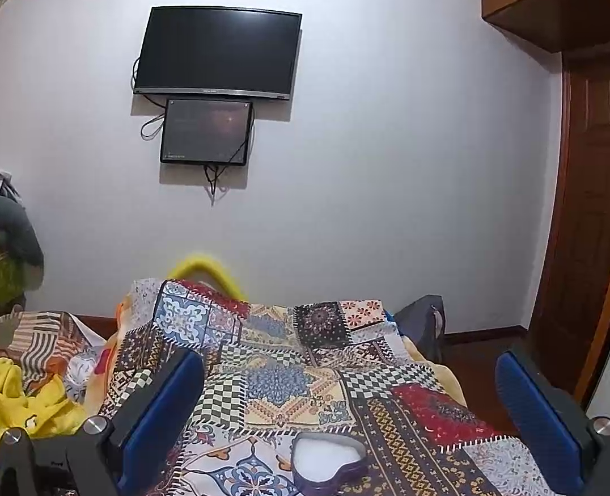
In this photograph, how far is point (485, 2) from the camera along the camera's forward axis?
1.520 meters

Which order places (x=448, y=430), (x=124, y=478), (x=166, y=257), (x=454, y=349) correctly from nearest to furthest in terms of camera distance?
1. (x=124, y=478)
2. (x=448, y=430)
3. (x=166, y=257)
4. (x=454, y=349)

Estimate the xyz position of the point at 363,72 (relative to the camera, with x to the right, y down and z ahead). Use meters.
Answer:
(0.270, -0.872, 1.564)

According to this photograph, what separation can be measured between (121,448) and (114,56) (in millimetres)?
1848

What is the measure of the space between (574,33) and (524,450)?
7.241 feet

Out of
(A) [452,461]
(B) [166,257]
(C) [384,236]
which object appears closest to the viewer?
(A) [452,461]

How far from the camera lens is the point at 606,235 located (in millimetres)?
1399

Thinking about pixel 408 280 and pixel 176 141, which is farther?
pixel 408 280

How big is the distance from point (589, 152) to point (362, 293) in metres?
1.633

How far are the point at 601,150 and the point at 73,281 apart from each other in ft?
9.852

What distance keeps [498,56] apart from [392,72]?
0.761 meters

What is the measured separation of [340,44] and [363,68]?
0.568 ft

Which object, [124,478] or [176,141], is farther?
[176,141]

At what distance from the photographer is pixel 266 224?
5.405 ft

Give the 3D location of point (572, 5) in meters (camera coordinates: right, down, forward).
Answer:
(1.294, -1.264, 1.041)

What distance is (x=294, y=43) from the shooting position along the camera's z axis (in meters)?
1.416

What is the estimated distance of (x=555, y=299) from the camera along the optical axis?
1.766 metres

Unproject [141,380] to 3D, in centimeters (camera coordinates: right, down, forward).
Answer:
(-31.8, 24.6, 57.8)

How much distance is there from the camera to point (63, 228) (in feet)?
4.793

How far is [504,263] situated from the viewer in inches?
76.46

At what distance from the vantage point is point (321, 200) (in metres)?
1.666

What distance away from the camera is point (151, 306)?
801 mm

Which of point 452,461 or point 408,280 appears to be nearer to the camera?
point 452,461
